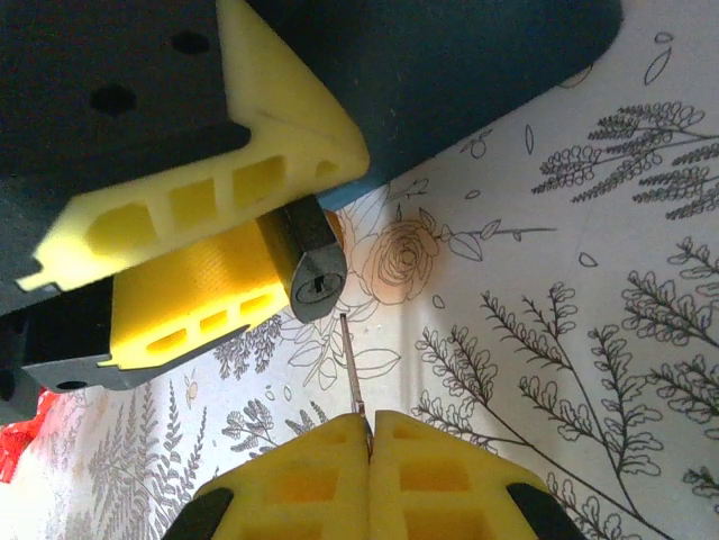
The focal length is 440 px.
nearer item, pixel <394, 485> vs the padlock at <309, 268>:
Pixel <394, 485>.
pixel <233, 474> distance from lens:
6.8 cm.
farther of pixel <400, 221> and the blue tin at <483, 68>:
Pixel <400, 221>.
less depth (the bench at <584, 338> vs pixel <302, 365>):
The bench at <584, 338>.
